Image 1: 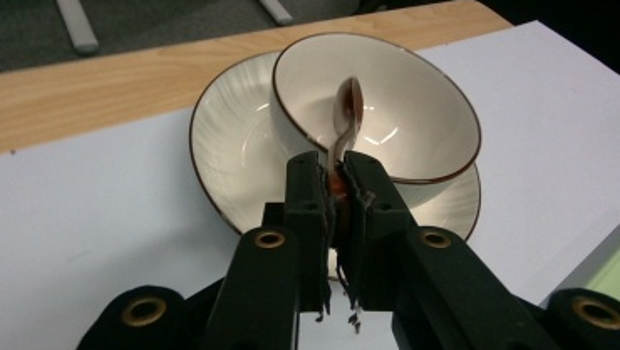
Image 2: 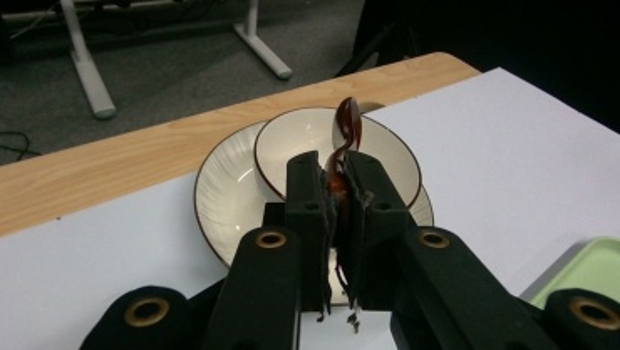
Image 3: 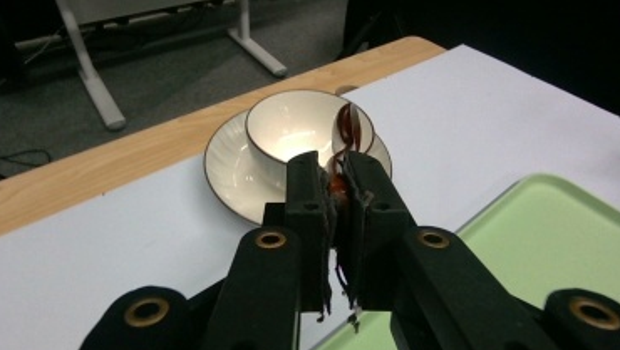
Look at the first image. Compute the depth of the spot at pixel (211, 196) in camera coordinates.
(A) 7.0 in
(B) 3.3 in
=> (A)
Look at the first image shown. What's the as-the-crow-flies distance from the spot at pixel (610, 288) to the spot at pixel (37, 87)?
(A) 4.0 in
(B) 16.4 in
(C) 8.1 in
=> (B)
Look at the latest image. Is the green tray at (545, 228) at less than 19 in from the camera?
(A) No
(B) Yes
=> (B)
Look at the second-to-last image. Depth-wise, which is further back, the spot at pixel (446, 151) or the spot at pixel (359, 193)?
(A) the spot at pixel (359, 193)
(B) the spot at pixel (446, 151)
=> (B)
